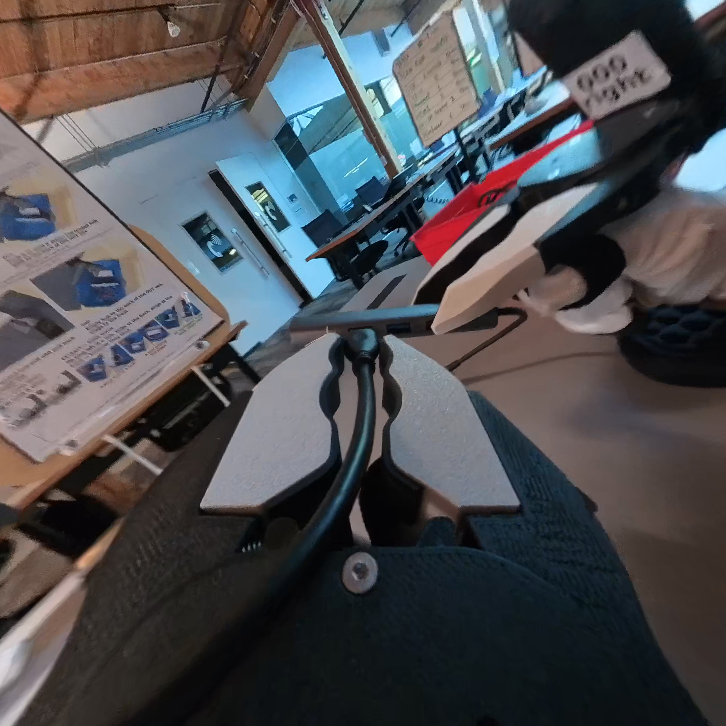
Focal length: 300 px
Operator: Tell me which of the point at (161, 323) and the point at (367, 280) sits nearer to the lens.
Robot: point at (161, 323)
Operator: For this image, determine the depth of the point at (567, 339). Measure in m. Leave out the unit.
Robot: 0.279
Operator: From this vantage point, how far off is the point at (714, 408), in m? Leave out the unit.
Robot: 0.173
